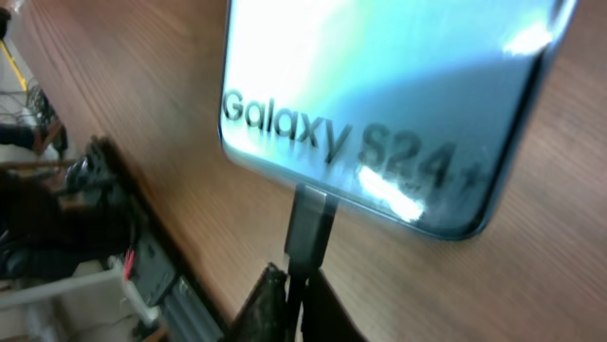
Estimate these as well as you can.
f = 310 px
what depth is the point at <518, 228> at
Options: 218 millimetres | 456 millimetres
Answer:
218 millimetres
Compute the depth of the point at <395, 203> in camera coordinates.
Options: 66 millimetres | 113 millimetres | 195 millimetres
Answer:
66 millimetres
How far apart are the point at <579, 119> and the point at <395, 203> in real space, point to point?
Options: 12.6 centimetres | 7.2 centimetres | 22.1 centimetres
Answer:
22.1 centimetres
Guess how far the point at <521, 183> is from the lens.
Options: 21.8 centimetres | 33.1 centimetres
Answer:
21.8 centimetres
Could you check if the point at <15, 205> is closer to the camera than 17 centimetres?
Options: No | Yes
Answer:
No
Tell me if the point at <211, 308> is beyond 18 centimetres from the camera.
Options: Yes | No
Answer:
Yes
